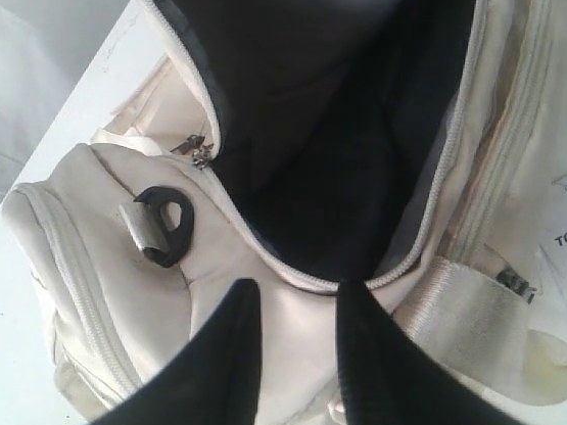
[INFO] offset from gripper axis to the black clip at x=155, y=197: Left: 3 inches and down: 1 inch.
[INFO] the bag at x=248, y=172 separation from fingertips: 10 inches.
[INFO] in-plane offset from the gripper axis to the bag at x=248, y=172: It's 1 inch to the left and 2 inches down.
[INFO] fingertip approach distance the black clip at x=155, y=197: 5 inches.
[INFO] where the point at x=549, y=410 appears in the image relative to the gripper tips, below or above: Below.
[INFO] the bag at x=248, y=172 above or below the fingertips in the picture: Above.
